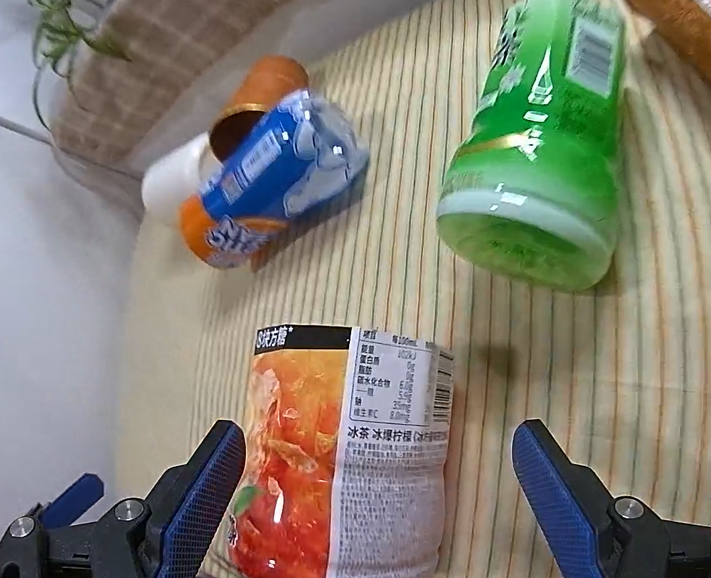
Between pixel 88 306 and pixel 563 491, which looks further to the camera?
pixel 88 306

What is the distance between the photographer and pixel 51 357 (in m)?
0.441

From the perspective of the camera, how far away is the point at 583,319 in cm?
14.2

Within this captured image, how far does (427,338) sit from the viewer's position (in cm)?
18.7

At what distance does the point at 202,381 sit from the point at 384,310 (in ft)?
0.583

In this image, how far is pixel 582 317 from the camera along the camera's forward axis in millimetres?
143

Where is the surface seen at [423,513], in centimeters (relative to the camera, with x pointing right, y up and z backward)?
(2.2, -7.3, -12.0)

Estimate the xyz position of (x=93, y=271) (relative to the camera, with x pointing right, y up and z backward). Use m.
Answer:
(-0.381, 0.031, -0.512)

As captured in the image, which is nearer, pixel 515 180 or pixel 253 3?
pixel 515 180

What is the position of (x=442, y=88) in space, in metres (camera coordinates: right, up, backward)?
(0.051, 0.122, -0.225)

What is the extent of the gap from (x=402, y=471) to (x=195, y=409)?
23.6 cm

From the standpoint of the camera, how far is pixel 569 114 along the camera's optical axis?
0.110 meters

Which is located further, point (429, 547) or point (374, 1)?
point (374, 1)

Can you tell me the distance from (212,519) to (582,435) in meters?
0.128

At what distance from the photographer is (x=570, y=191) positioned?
104 mm

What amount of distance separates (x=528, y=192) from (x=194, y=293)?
309mm

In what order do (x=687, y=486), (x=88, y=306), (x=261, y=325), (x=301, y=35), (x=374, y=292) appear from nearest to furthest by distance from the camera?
(x=687, y=486), (x=374, y=292), (x=261, y=325), (x=301, y=35), (x=88, y=306)

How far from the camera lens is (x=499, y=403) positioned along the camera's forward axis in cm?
15.6

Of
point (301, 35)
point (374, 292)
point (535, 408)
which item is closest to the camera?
point (535, 408)

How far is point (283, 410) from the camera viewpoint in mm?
124

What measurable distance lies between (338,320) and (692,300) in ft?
0.572

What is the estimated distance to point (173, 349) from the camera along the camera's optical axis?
35.2 cm

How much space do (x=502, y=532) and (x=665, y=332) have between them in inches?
3.96
